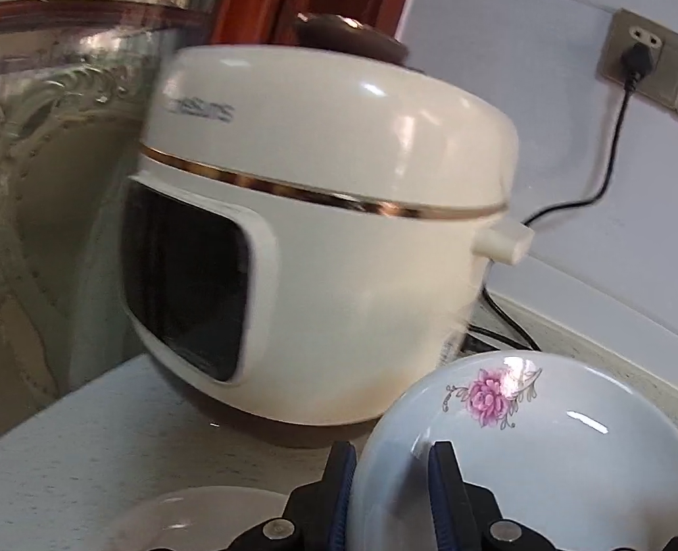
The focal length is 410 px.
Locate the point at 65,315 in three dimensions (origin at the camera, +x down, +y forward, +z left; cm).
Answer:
(4.4, 56.3, 45.8)

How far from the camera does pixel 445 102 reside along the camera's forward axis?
6.46 inches

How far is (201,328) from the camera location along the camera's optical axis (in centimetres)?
18.6

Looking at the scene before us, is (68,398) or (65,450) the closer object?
(65,450)

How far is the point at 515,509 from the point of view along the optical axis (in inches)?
4.54

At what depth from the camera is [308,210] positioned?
0.534 feet

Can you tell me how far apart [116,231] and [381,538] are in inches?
21.17

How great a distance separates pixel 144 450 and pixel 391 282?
0.175 meters

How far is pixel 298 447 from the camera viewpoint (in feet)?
0.777

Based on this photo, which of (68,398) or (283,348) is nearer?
(283,348)

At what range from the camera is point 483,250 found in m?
0.210

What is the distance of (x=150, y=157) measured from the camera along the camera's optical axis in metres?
0.196

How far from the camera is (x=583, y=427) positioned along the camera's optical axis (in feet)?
0.451

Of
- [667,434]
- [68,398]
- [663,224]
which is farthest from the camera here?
[663,224]

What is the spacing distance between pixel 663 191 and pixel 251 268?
0.391 meters

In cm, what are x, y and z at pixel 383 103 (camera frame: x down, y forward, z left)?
(-7.1, 15.5, -1.6)

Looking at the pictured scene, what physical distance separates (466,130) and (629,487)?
0.174 m

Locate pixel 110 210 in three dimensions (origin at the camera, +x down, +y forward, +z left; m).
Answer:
(-0.102, 0.505, 0.323)

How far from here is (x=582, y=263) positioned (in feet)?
1.211

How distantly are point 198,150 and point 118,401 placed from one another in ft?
0.569

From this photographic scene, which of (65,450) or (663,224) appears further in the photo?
(663,224)

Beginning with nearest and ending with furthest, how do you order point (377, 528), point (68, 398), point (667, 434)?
point (377, 528), point (667, 434), point (68, 398)

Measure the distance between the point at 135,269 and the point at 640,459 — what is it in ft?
0.878
